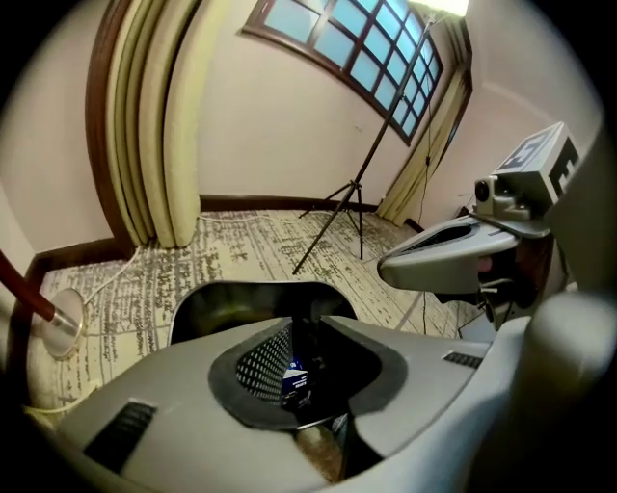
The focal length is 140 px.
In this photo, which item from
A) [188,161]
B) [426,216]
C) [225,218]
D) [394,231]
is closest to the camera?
[188,161]

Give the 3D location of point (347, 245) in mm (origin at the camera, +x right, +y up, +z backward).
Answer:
(304, -8, -1022)

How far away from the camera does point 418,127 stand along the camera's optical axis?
1.139 m

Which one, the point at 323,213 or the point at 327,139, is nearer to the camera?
the point at 327,139

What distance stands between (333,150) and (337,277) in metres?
0.855

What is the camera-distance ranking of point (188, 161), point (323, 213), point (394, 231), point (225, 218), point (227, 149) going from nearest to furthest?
point (188, 161)
point (227, 149)
point (225, 218)
point (323, 213)
point (394, 231)

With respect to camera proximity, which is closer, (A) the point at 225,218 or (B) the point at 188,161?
(B) the point at 188,161

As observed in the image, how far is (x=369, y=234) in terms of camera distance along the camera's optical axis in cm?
130.2

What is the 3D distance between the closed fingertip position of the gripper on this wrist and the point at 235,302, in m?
0.189

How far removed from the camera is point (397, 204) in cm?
169.2

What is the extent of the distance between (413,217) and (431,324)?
2019 mm

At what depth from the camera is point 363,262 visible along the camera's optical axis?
3.078 ft

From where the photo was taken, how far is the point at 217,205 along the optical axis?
0.767m

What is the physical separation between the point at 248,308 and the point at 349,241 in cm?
94.4

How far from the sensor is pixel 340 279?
0.749 m

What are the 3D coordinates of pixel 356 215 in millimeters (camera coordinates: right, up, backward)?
(557, 316, -1529)

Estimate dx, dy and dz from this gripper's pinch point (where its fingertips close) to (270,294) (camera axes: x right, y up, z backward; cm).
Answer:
(-7.1, -3.8, -14.3)

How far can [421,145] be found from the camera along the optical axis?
1281 millimetres

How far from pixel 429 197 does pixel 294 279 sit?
2474 mm

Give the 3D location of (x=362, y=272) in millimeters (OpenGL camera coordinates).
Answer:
(351, -175, -859)

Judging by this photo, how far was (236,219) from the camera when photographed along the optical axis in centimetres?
80.2

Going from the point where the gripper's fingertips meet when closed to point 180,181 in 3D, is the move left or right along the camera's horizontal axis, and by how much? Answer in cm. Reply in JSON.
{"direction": "left", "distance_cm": 43.3}

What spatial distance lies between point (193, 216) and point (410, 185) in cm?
215.7

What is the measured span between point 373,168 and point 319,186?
2.166 ft

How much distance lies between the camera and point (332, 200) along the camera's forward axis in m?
1.264

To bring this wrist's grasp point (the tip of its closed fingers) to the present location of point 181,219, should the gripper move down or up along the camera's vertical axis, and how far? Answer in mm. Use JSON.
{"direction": "up", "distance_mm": 150}

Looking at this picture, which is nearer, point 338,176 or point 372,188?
point 338,176
